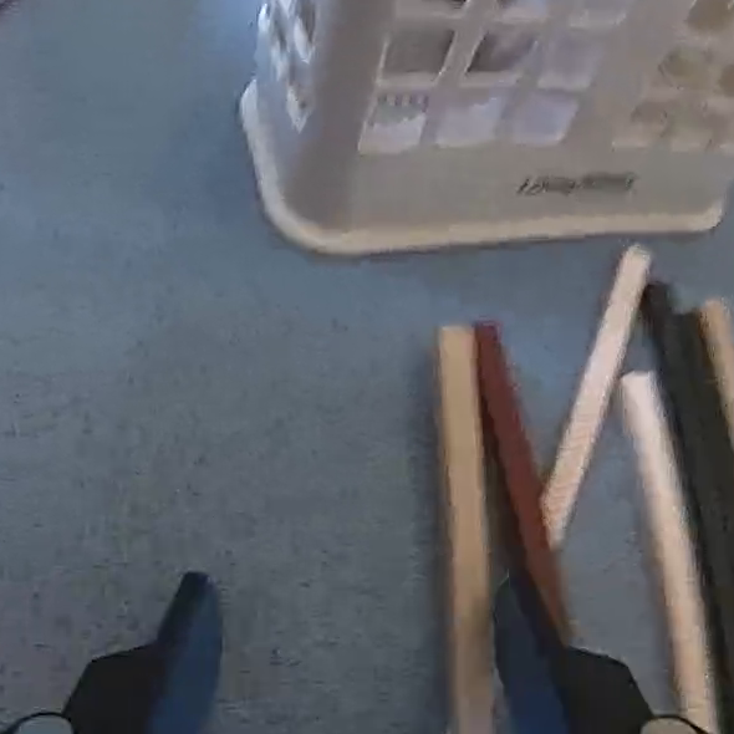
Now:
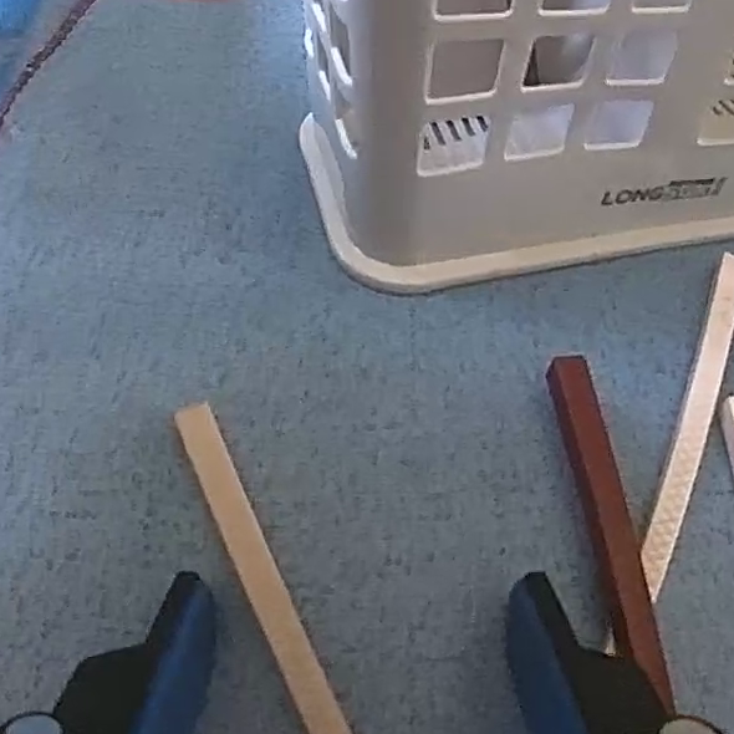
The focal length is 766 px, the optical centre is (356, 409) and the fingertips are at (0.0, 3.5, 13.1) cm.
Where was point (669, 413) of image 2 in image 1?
[569, 386]
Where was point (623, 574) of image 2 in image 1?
[529, 528]
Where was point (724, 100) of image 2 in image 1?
[643, 107]
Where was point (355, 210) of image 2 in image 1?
[293, 176]
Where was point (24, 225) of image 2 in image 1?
out of view
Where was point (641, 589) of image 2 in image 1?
[543, 541]
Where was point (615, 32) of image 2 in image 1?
[553, 37]
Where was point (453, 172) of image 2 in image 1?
[390, 149]
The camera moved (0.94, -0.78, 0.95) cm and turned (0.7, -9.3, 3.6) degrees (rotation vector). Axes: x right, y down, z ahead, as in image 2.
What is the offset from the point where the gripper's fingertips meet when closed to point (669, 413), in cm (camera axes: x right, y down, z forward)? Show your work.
In image 1: (569, 386)
Lens distortion: too large to triangulate
Estimated depth ≈ 14.3 cm
Right of the camera ≈ 6.2 cm
Down from the camera ≈ 0.1 cm
Offset = (right, down, depth) - fingertips = (6.2, 0.1, 14.3) - (0.0, 3.5, 13.1) = (6.2, -3.4, 1.2) cm
If I closed now, would that point be between the fingertips? no
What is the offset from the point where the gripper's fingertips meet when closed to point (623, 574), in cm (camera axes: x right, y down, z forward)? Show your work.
In image 1: (529, 528)
Lens distortion: too large to triangulate
Estimated depth ≈ 11.8 cm
Right of the camera ≈ 4.4 cm
Down from the camera ≈ 2.7 cm
Offset = (right, down, depth) - fingertips = (4.4, 2.7, 11.8) - (0.0, 3.5, 13.1) = (4.4, -0.8, -1.3) cm
If I closed now, would that point be between the fingertips? maybe
